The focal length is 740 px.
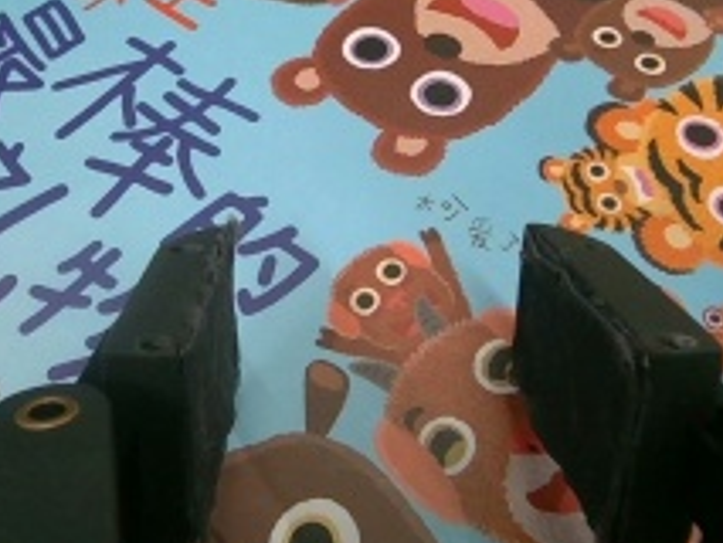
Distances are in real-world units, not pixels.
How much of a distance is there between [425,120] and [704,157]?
0.159 feet

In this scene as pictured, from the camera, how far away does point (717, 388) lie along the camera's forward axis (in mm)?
68

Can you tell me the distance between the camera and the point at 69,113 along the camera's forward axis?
5.56 inches

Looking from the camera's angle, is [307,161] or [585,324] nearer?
[585,324]

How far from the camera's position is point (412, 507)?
103mm

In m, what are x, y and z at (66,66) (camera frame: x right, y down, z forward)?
(-0.061, -0.043, 0.148)

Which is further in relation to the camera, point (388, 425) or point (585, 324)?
point (388, 425)

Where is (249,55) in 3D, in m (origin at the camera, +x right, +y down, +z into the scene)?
(-0.023, -0.044, 0.147)

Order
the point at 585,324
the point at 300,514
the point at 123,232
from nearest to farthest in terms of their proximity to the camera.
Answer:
the point at 585,324
the point at 300,514
the point at 123,232

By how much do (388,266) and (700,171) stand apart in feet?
0.185

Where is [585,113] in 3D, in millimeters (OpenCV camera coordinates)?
(41, -29, 136)

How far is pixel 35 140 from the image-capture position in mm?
138

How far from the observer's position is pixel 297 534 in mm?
101

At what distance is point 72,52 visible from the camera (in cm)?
14.9

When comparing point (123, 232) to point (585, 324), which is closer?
point (585, 324)

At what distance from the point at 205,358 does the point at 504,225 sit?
0.065m

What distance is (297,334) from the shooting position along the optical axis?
0.116 m

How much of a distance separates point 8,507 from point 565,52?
126 millimetres

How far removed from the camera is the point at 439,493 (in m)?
0.104

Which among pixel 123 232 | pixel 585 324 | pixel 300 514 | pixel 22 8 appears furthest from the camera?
pixel 22 8

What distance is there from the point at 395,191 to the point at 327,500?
0.053 meters

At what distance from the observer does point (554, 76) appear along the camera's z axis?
14.1cm

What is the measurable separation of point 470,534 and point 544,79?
84mm
